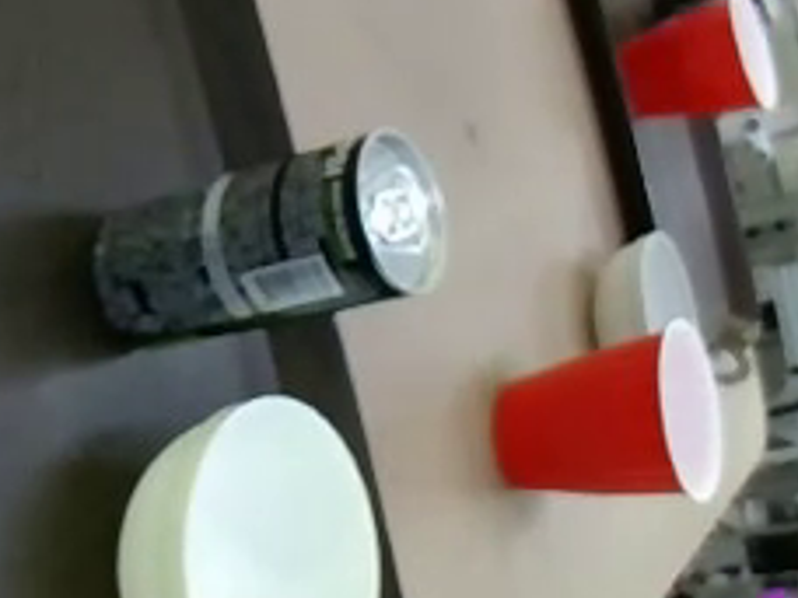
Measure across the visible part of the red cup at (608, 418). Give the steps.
Physical size ~ 7.6 cm
Edge pixels: (603, 491), (613, 348)
Apparent size = sqrt((613 - 603)**2 + (491 - 348)**2) = 143 px
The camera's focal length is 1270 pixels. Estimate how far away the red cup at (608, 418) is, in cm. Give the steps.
Depth = focal length * physical size / apparent size = 1270 * 7.6 / 143 = 67.5 cm
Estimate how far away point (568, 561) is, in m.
0.75
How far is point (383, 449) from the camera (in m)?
0.59
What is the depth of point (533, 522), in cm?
71.7
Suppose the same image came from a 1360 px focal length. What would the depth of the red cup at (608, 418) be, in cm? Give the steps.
Depth = focal length * physical size / apparent size = 1360 * 7.6 / 143 = 72.3 cm
